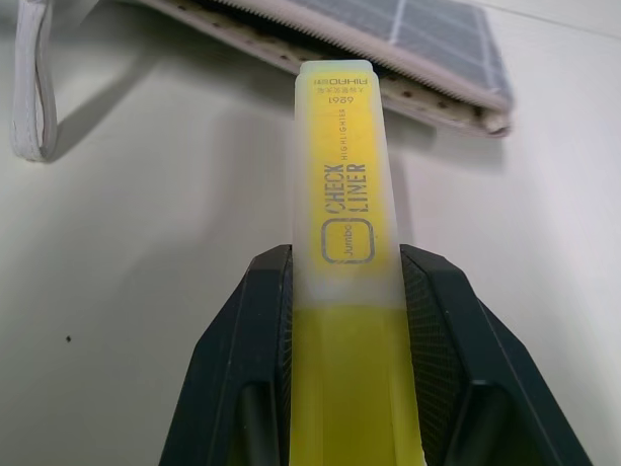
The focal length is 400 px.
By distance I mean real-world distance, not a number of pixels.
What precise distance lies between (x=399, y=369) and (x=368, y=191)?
0.138 ft

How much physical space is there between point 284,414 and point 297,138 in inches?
2.82

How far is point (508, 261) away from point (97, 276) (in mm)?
146

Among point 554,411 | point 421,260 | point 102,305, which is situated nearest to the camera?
point 554,411

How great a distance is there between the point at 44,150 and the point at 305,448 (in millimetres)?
139

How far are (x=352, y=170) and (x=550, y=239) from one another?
0.105 metres

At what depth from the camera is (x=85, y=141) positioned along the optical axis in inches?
6.14

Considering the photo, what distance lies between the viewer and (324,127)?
0.357ft

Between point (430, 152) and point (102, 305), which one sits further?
point (430, 152)

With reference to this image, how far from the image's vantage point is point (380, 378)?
3.01 inches

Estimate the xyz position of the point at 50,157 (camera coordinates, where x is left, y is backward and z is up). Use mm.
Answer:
(100, -149, 29)

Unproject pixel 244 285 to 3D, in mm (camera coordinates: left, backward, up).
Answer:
(12, -75, -10)

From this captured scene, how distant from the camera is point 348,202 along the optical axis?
0.316 ft

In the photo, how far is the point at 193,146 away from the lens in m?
0.162

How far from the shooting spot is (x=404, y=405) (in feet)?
0.245

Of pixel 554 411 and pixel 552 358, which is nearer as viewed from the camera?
pixel 554 411

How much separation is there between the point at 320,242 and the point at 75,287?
86 mm

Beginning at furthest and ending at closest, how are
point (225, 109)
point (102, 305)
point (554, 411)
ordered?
point (225, 109) > point (102, 305) > point (554, 411)

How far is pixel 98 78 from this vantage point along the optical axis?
17.0 cm

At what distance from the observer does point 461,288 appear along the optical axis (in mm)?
73

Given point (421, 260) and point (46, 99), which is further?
point (46, 99)

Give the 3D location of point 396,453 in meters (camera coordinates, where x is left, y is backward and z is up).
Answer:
(-0.016, -0.072, -0.040)

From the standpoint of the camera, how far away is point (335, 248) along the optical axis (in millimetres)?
90
